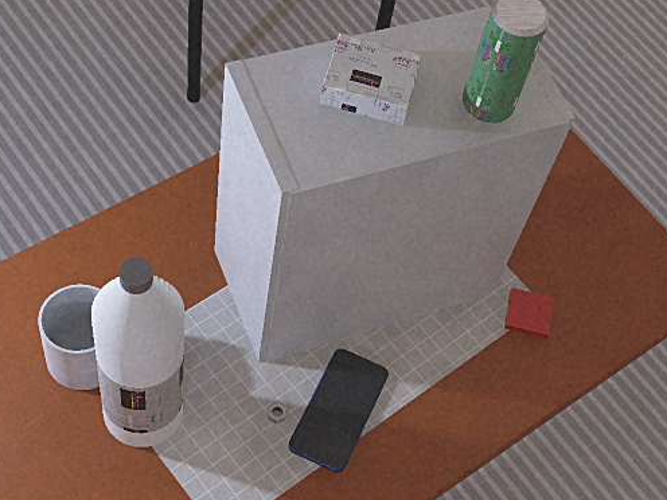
- Not the pixel distance, the real one: how far is the surface at (342, 320) from the can at (504, 57)? Answer in metres. Number only.
= 0.42
- In this picture, how far from the camera is the tile at (529, 313)? Answer in metres. Number only.
= 1.46
- What's the depth to the can at (504, 57)? Answer in metres. Number only.
= 1.08
